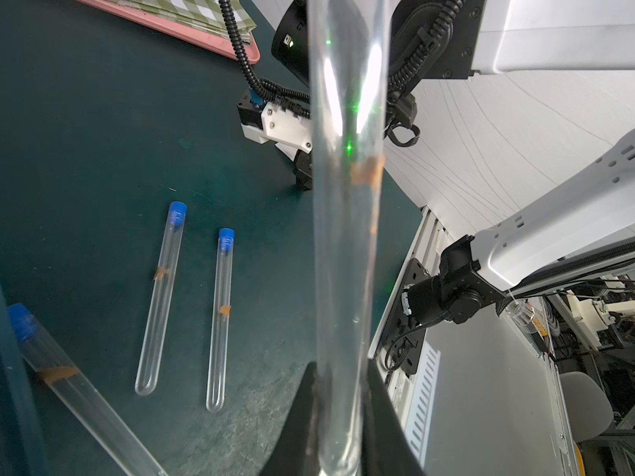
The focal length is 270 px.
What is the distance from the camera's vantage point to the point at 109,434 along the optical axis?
194mm

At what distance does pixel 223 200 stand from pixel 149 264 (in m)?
0.10

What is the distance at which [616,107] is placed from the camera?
1.350 ft

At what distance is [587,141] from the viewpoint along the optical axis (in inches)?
17.68

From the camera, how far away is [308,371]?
0.296ft

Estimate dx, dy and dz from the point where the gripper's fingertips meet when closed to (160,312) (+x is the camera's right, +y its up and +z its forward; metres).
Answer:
(-0.140, -0.011, 0.144)

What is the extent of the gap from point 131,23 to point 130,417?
0.43m

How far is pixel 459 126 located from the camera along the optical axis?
53.4 centimetres

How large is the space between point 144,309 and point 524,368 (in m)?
0.75

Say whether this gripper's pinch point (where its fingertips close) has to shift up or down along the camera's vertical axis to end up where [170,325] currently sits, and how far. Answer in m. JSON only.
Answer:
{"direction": "down", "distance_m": 0.022}

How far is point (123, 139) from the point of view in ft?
0.94

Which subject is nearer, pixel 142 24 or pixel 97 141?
pixel 97 141

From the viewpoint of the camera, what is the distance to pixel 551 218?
25.4cm

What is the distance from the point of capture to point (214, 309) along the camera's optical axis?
0.870 ft

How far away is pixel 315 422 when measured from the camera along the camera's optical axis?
72mm

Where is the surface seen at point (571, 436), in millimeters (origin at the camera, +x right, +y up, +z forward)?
(581, -426, 577)

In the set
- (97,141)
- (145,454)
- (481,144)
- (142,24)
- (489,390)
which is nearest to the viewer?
(145,454)

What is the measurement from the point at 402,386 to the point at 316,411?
336 mm

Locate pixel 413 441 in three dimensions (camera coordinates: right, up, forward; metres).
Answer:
(0.119, -0.235, 0.327)

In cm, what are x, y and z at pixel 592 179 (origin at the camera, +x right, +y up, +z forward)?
(26.2, 5.2, 23.3)

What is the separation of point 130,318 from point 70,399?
0.06 meters

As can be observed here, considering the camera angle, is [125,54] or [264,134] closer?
[264,134]

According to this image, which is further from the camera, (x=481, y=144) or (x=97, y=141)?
(x=481, y=144)

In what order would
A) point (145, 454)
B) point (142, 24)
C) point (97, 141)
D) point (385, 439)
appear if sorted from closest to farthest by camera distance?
point (385, 439), point (145, 454), point (97, 141), point (142, 24)

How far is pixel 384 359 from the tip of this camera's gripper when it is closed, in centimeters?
29.6

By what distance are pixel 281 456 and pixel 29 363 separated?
8.55 inches

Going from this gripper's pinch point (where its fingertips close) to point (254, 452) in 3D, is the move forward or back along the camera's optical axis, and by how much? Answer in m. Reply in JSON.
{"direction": "forward", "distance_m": 0.139}
